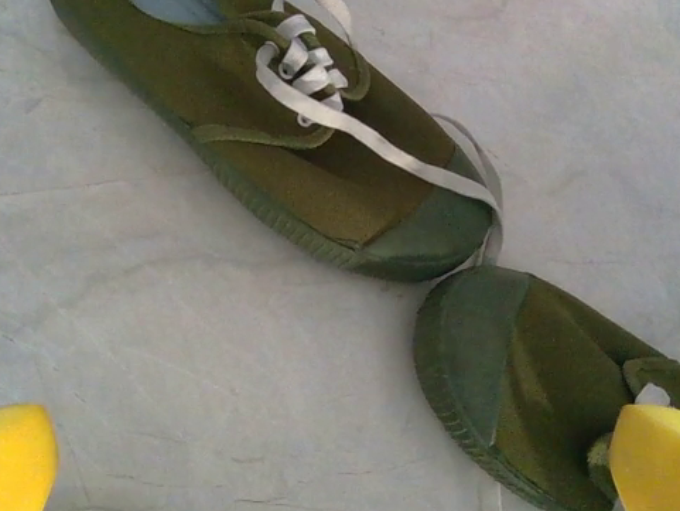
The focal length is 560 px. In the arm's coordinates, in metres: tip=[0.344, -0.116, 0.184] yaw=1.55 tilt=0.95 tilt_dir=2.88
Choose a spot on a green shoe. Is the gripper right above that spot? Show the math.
Green shoe: pixel (528, 375)
Spot straight below the gripper: (208, 471)
Offset right in the picture ≈ 0.133 m
Offset up in the picture ≈ 0.039 m
Picture right, in the arm's axes = (cos(yaw), sin(yaw)) = (cos(1.55), sin(1.55)) = (0.021, 1.000)
Picture up, in the arm's axes = (-sin(yaw), cos(yaw)) = (-1.000, 0.021)
Move = offset right * picture right + offset up * picture up = 0.133 * (0.021, 1.000) + 0.039 * (-1.000, 0.021) = (-0.036, 0.134) m
Target = tip + move = (0.344, -0.116) + (-0.036, 0.134) = (0.308, 0.018) m
Length of the move = sqrt((-0.036)^2 + 0.134^2) = 0.139 m
Lined up (within 0.02 m)? 0.139 >= 0.02, so no
